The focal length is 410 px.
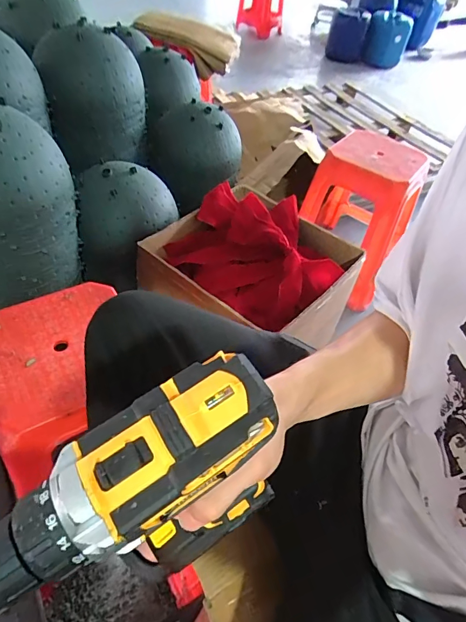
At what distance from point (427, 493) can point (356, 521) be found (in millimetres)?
91

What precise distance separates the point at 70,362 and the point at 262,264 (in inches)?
21.92

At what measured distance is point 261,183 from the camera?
5.118ft

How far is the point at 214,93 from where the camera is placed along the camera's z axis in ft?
7.758

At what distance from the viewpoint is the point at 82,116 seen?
44.40 inches

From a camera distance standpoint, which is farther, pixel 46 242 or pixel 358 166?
pixel 358 166

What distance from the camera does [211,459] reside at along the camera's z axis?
0.195 m

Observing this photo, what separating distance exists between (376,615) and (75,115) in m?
1.241

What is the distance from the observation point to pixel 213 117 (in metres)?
1.274

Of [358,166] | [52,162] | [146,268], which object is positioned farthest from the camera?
[358,166]

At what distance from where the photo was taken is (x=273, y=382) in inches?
12.61

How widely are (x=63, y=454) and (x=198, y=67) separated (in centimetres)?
191.1

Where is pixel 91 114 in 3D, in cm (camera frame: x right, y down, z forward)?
(-39.0, -54.2, 112.7)

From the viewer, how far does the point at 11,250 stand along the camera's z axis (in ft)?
2.509

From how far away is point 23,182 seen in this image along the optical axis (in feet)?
2.391

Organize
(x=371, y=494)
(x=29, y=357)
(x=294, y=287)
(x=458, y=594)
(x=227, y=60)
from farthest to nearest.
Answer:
(x=227, y=60) → (x=294, y=287) → (x=29, y=357) → (x=371, y=494) → (x=458, y=594)

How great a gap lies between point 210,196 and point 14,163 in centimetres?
48.6

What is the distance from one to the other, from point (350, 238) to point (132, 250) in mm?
1151

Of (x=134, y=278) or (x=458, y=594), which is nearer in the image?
(x=458, y=594)

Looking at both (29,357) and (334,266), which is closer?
(29,357)

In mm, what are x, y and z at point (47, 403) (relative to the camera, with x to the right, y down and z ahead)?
(-295, 147, 649)

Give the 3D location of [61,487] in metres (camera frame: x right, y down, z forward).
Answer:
(-0.080, 0.082, 0.189)

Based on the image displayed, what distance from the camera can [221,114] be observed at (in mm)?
1304
